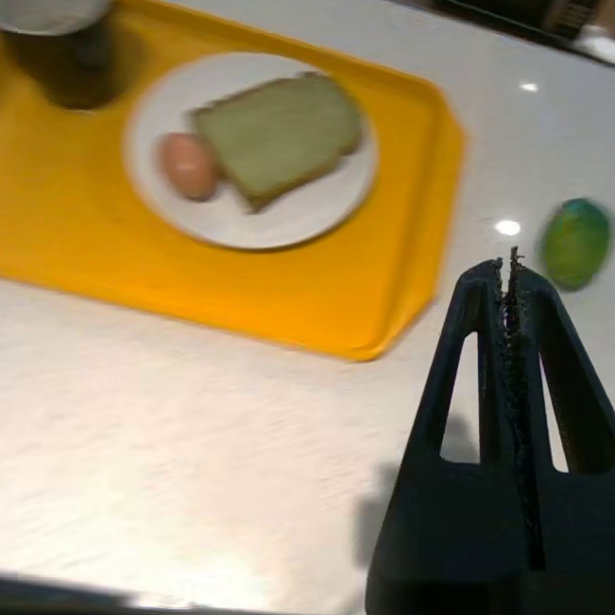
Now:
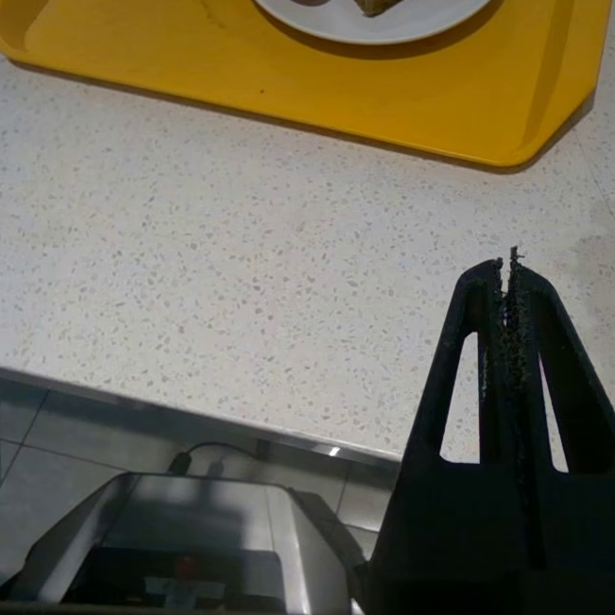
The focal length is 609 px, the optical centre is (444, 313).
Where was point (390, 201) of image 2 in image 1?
[267, 390]
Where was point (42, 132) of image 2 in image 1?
out of view
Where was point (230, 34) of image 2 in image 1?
[125, 227]
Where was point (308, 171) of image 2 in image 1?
[197, 364]
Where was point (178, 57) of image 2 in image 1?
[76, 250]
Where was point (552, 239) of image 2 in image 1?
[396, 420]
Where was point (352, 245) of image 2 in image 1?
[236, 431]
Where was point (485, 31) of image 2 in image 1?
[348, 229]
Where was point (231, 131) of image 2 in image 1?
[128, 326]
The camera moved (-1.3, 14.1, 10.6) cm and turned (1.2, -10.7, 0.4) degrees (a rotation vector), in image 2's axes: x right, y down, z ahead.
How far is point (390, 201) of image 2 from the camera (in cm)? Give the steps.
Match in image 1: (267, 390)
Lens distortion: small
Without the rotation = (267, 390) rotated by (-1.2, 10.7, -0.4) degrees = (386, 401)
Parallax in y = 401 - 201 = 200 px
Pixels from centre = 401 - 313 = 88 px
Depth = (focal length · move down - pixels from centre · move ahead) / parallax = (609 · 14.1 - 88 · 10.6) / 200 = (8586.9 - 932.8) / 200 = 7654.1 / 200 = 38.3 cm
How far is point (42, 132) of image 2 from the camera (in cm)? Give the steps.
Match in image 1: out of view, so can't triangulate
Estimated depth ≈ 39.2 cm
